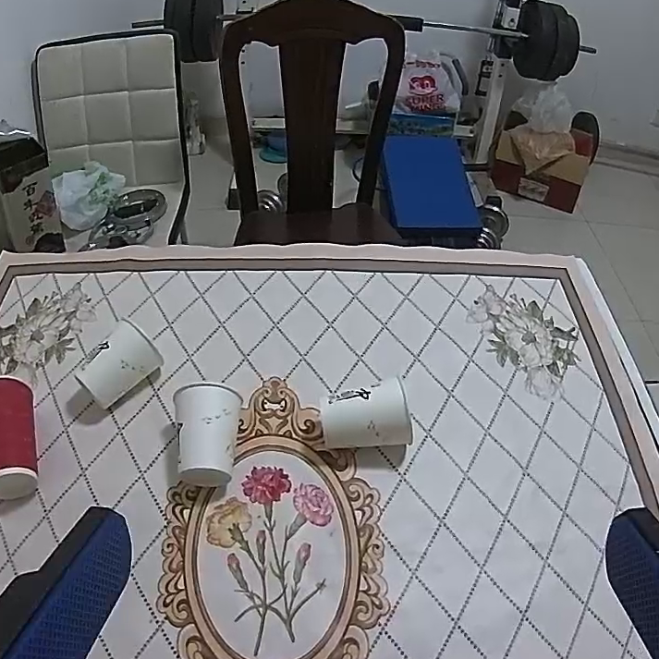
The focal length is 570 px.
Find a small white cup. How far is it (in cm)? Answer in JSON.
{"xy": [205, 411], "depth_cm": 55.1}
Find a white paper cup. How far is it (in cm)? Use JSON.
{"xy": [360, 415], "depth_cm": 57.5}
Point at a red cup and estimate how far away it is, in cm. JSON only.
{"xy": [0, 403], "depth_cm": 51.4}
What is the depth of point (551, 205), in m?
2.327
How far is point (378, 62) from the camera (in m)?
2.206
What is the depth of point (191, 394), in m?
0.559
